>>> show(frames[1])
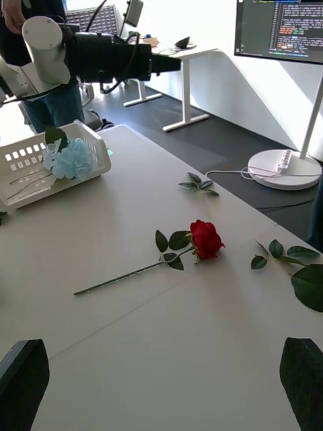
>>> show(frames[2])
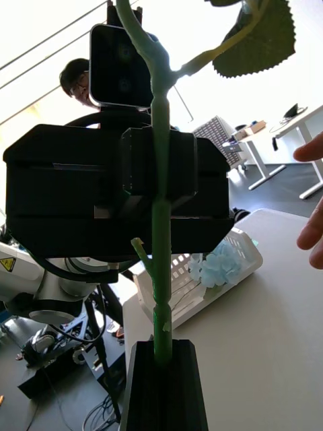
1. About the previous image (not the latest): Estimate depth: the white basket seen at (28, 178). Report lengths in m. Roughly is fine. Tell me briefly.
0.93 meters, roughly.
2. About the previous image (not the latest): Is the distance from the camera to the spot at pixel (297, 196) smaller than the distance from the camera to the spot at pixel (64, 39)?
Nope.
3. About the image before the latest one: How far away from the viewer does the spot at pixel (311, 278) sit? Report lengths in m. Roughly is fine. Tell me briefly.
Roughly 0.51 meters from the viewpoint.
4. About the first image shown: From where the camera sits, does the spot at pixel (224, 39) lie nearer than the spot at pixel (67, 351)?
Nope.
